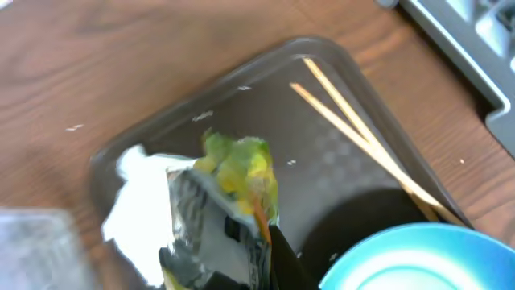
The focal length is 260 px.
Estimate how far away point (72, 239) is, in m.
0.256
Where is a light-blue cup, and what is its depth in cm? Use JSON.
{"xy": [422, 256], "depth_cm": 22.4}
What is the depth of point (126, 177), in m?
0.248
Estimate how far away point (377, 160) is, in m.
0.250
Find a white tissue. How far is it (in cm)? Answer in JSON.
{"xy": [137, 225], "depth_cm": 24.1}
